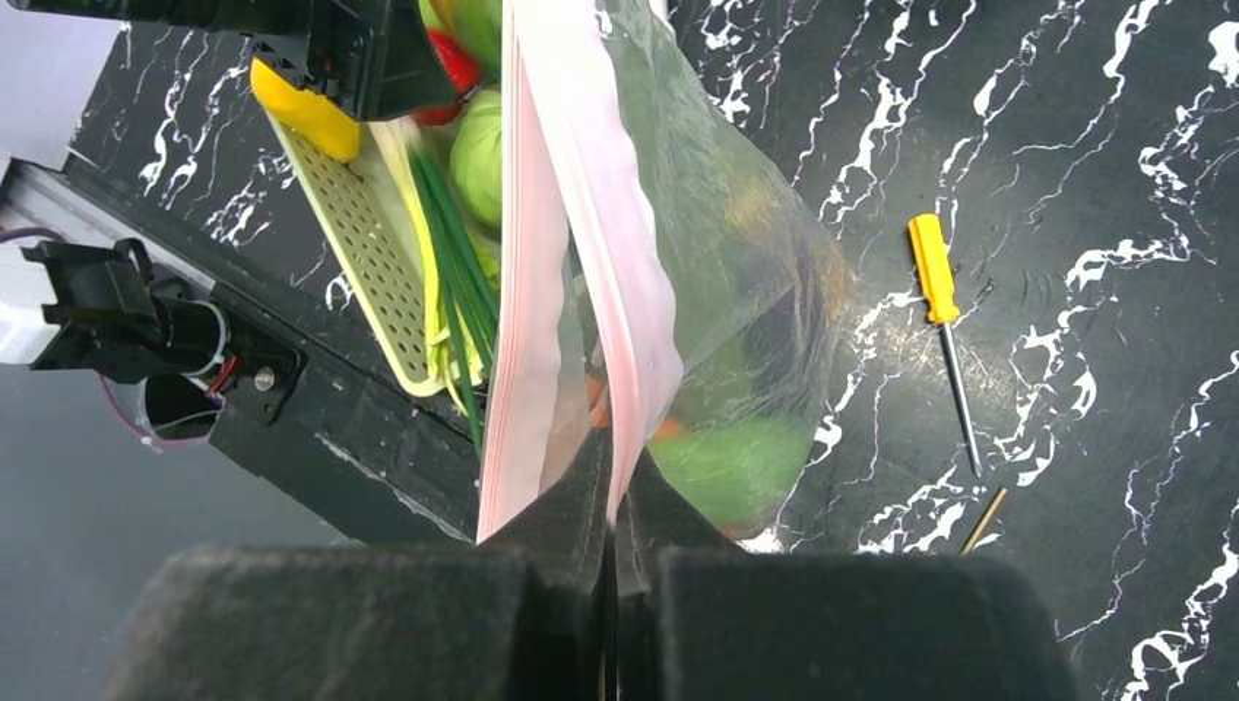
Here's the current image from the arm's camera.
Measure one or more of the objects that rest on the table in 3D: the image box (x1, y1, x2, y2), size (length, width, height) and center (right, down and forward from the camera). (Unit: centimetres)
- yellow screwdriver: [909, 213, 982, 478], [16.3, 1.8, 1.5], [20.4, -0.4, 38.8] cm

